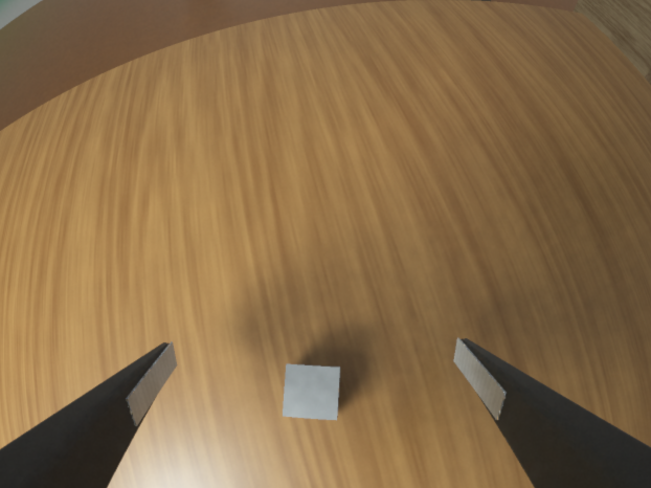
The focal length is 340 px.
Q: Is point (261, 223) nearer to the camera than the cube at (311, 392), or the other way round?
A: cube at (311, 392)
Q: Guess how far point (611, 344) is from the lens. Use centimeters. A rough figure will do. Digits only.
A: 13
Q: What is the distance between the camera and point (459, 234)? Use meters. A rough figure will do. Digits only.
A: 0.16
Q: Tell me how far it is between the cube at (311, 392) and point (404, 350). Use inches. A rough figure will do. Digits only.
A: 2
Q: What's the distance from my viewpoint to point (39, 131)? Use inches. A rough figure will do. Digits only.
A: 9
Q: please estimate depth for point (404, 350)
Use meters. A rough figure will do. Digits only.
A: 0.14
